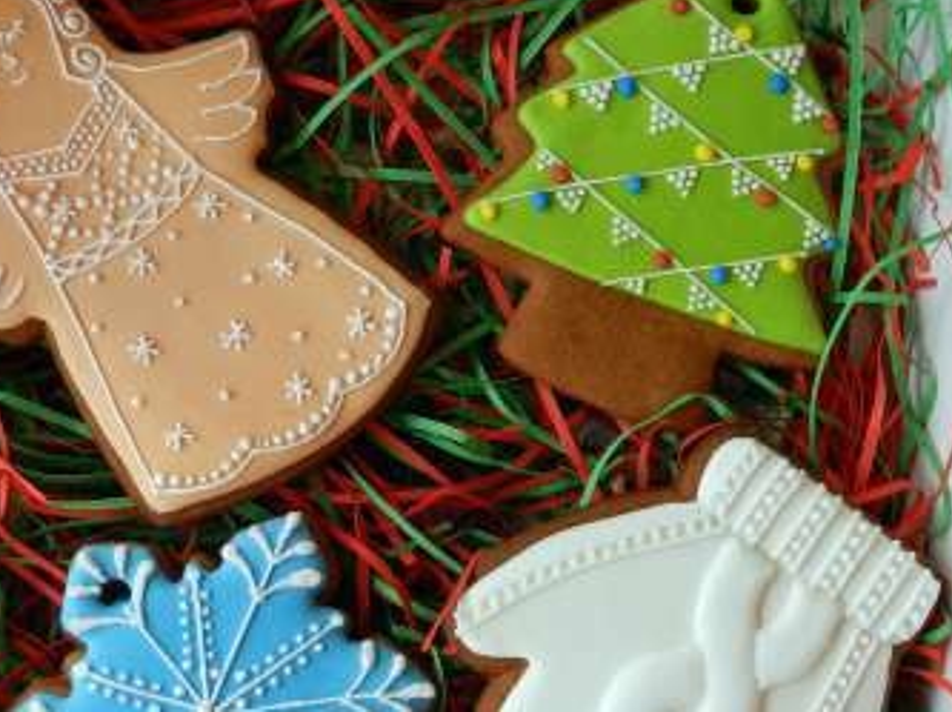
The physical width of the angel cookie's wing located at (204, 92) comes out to twenty-one millimetres.
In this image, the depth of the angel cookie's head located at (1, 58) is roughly four hundred forty-five millimetres.
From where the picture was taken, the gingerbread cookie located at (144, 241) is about four hundred forty-two millimetres away.
